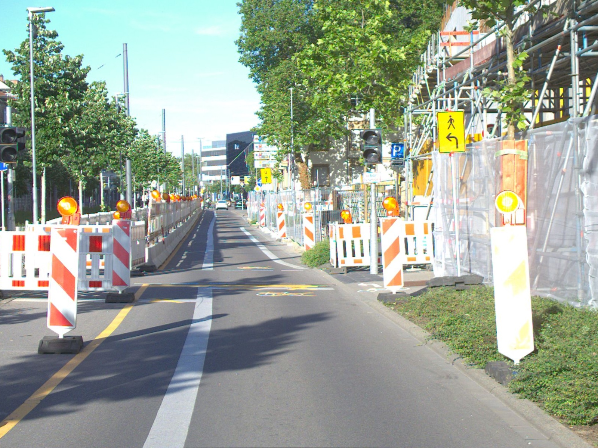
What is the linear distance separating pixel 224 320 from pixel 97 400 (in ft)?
22.6

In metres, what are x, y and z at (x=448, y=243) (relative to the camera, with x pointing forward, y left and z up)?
(24.09, -2.80, -0.37)

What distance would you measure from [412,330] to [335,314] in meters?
2.30

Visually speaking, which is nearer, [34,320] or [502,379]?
[502,379]

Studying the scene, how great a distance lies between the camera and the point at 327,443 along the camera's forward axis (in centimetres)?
818

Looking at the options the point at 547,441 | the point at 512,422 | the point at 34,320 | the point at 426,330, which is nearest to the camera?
the point at 547,441

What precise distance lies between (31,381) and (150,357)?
184cm

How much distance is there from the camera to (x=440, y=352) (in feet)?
43.3

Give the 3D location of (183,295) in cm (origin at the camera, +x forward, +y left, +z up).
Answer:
(2095, 189, -116)

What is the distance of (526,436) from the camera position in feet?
27.7

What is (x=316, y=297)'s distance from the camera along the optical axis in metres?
20.6

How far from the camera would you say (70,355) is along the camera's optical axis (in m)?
12.8

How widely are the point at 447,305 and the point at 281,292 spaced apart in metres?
5.75

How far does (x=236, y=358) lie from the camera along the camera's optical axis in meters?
12.5

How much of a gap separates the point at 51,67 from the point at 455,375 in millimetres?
23661

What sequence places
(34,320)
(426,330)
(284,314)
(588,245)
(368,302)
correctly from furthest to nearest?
(368,302), (284,314), (34,320), (426,330), (588,245)

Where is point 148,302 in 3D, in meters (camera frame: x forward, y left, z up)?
(19.37, 2.29, -1.19)

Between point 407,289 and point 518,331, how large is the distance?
11238 mm

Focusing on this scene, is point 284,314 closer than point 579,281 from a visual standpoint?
No

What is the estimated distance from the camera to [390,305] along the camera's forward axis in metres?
18.6

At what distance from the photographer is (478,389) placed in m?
10.6

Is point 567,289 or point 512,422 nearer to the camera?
point 512,422

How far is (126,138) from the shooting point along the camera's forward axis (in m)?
52.7
